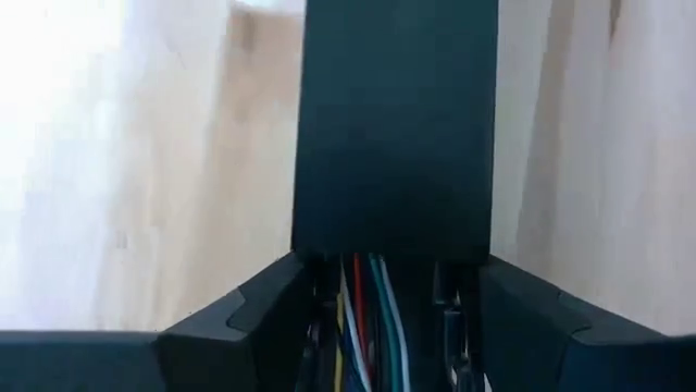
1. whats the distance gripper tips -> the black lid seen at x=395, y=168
3.5 centimetres.
